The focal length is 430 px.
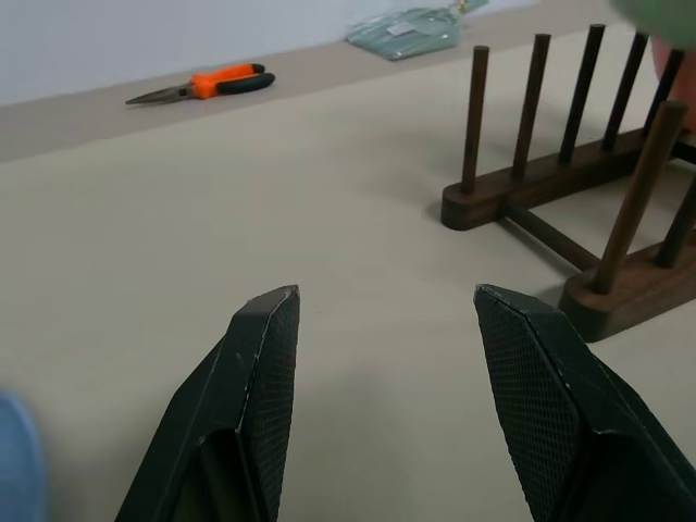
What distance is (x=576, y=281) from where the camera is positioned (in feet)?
0.602

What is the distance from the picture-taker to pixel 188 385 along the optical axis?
68 mm

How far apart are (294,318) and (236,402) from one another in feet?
0.119

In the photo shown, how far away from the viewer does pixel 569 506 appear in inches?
2.48

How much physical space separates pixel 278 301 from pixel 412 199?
0.652ft

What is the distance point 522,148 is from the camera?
0.802 ft

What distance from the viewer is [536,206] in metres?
0.258

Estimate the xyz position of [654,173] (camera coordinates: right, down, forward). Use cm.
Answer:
(10.4, -3.0, 14.4)

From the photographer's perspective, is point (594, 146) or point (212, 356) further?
point (594, 146)

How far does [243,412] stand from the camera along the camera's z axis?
6.1 centimetres

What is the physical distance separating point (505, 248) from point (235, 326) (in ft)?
0.616

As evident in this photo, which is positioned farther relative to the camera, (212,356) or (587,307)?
(587,307)

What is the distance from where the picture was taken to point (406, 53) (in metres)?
0.538

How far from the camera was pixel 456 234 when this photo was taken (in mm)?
244

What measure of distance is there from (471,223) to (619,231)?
9.0 cm

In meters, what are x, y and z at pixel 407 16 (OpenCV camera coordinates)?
(0.086, -0.357, 0.618)

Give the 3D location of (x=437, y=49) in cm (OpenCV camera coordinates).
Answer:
(11.5, -27.3, 54.6)

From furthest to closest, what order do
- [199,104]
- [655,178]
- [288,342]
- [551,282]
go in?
[199,104]
[551,282]
[655,178]
[288,342]

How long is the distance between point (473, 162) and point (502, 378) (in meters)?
0.171

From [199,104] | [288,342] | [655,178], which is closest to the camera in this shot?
[288,342]

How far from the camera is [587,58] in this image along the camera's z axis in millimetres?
229
